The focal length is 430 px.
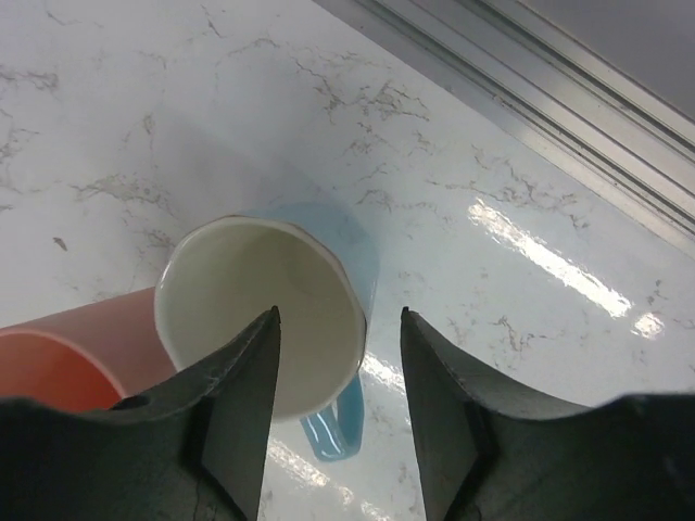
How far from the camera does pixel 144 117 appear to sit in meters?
0.27

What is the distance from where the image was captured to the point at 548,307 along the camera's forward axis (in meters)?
0.25

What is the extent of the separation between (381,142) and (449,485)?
0.20m

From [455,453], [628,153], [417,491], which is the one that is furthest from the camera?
[417,491]

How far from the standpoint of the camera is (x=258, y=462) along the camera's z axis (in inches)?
4.31

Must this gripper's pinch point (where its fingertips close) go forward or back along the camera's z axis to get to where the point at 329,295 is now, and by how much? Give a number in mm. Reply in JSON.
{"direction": "forward", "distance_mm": 107}

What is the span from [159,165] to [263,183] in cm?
7.2

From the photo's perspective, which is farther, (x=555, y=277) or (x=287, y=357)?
(x=555, y=277)

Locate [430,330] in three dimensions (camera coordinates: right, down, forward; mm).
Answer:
(24, 19, 118)

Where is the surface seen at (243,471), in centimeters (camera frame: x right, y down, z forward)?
(-2.3, 4.7, 9.4)

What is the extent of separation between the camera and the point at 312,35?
23.8 cm

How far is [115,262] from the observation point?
0.965 feet

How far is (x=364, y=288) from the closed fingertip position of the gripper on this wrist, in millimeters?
115

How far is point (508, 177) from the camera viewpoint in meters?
0.23

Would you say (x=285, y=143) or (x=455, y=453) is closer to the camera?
(x=455, y=453)

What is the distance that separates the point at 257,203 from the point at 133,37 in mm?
126

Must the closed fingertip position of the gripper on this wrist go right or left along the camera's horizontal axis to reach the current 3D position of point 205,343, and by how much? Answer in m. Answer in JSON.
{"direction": "left", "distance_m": 0.058}

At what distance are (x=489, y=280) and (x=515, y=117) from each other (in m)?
0.09

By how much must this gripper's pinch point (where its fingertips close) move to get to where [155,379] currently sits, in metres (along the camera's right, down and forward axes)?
(-0.076, 0.028, 0.024)

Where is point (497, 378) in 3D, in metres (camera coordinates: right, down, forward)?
(0.032, 0.024, 0.088)

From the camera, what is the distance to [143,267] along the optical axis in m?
0.29

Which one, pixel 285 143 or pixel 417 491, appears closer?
pixel 285 143

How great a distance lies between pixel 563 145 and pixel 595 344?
0.12 metres

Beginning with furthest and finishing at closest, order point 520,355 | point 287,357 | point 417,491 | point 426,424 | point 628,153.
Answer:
point 417,491 > point 520,355 > point 628,153 > point 287,357 > point 426,424

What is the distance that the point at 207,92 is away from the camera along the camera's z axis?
0.26m

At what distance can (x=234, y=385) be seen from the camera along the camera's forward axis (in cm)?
8.7

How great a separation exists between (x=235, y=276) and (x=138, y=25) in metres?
0.17
